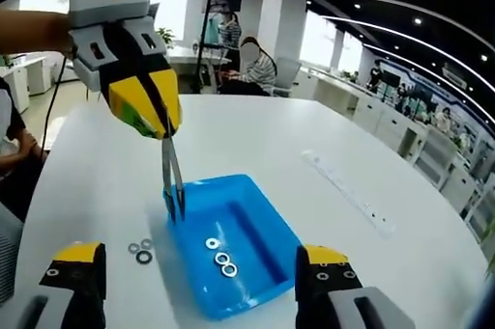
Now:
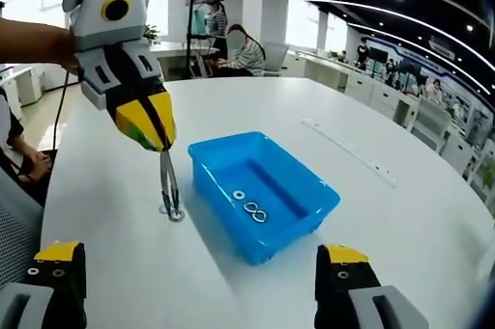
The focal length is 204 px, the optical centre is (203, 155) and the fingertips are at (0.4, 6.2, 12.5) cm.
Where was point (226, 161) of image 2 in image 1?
[206, 203]
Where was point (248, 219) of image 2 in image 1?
[216, 273]
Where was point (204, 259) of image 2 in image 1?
[164, 311]
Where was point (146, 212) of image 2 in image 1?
[117, 248]
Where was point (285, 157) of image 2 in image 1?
[268, 208]
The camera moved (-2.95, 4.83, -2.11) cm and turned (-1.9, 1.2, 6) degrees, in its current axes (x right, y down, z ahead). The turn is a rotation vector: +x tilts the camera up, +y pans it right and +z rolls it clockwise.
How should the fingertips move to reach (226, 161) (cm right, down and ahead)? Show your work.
In image 1: (206, 203)
Lens distortion: small
With the camera's turn undone = (206, 203) rotated by (1.9, -1.2, -6) degrees = (206, 196)
Disparity in y = 196 - 161 = 35 px
Pixels from centre = 196 - 155 = 41 px
Depth = (focal length · move down - pixels from centre · move ahead) / disparity = (204 · 4.83 - 41 · (-2.11)) / 35 = (985.32 - (-86.51)) / 35 = 1071.83 / 35 = 30.6 cm
Right of the camera = (x - centre x) · depth / focal length = (226 - 203) · 30.6 / 204 = 3.5 cm
Down from the camera = (y - centre y) · depth / focal length = (161 - 155) · 30.6 / 204 = 0.9 cm
Offset = (right, down, depth) - fingertips = (3.5, 0.9, 30.6) - (0.4, 6.2, 12.5) = (3.1, -5.3, 18.1) cm
Would the fingertips close on that exact spot? no
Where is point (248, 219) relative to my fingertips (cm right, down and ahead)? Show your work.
In image 1: (216, 273)
Lens distortion: too large to triangulate
Depth by eye ≈ 23.1 cm
Right of the camera ≈ 5.4 cm
Down from the camera ≈ 7.6 cm
Offset = (right, down, depth) - fingertips = (5.4, 7.6, 23.1) - (0.4, 6.2, 12.5) = (5.0, 1.4, 10.6) cm
Would the fingertips close on that exact spot? no
